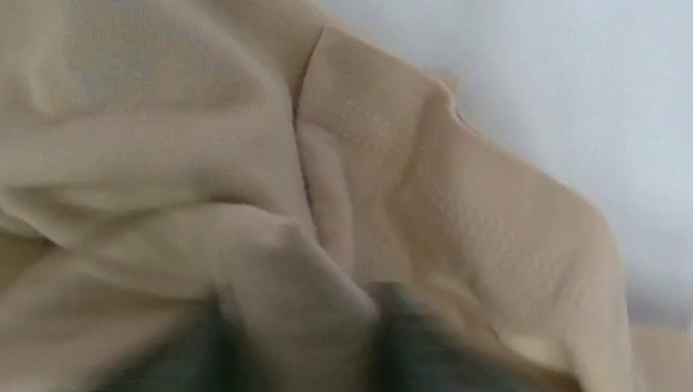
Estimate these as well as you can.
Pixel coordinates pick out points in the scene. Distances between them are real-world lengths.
The estimated distance from the spot at pixel (254, 138) to the spot at pixel (55, 75) is 4 cm.
Seen from the camera, the spot at pixel (28, 187) lies at a depth of 14 cm.
Going straight from the spot at pixel (393, 179) to the spot at pixel (28, 187) covers 8 cm.
Taking depth into account, the spot at pixel (536, 337) and the spot at pixel (433, 133) are 5 cm apart.
In this image, the depth of the spot at pixel (239, 199) is roughly 14 cm.
